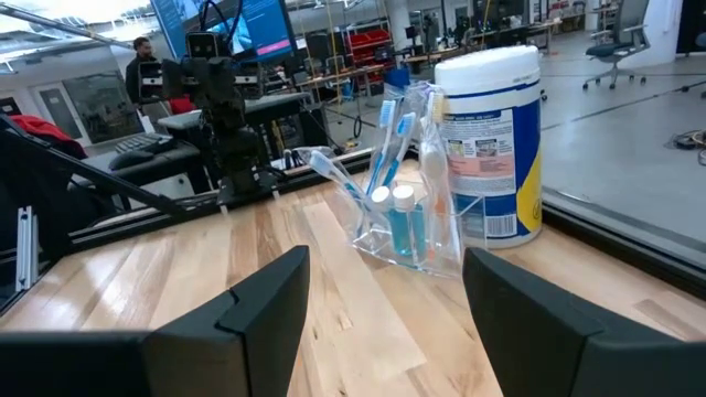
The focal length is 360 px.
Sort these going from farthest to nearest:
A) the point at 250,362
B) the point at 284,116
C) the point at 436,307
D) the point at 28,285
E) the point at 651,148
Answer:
the point at 651,148 → the point at 284,116 → the point at 28,285 → the point at 436,307 → the point at 250,362

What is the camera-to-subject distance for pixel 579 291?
326 mm

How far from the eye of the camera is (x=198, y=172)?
45.00 inches

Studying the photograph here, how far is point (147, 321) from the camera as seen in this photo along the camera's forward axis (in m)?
0.420

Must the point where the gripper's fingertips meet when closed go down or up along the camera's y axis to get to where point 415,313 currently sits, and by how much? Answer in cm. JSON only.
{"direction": "down", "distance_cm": 9.2}

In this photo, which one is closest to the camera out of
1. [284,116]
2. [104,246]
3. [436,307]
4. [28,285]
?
[436,307]

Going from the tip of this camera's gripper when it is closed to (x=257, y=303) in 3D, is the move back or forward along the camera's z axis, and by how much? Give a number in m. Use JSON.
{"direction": "back", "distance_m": 0.041}

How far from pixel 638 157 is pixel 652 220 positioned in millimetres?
1005

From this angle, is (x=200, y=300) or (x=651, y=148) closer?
(x=200, y=300)

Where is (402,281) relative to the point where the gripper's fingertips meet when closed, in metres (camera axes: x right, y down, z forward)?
(0.043, 0.072, 0.285)

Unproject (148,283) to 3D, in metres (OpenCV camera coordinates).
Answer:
(-0.291, 0.120, 0.506)

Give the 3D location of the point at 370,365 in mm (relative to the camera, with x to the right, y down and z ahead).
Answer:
(14, 139, 297)

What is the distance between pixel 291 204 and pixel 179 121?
0.722 m

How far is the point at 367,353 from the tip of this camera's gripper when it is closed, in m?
0.231

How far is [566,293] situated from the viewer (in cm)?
7.4

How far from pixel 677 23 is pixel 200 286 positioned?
22.682ft

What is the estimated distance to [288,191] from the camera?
0.756 meters

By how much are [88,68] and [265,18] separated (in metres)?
4.983

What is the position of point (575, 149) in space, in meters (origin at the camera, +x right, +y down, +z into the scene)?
(1.884, -0.425, 3.014)

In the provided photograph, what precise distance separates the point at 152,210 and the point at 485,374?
2.372 ft

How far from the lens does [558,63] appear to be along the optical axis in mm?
5605

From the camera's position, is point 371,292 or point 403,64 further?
point 403,64

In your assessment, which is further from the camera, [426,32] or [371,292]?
[426,32]

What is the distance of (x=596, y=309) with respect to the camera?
0.219 feet

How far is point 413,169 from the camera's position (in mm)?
729

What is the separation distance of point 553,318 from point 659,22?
6.956 m

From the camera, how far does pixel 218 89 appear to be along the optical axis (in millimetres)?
532
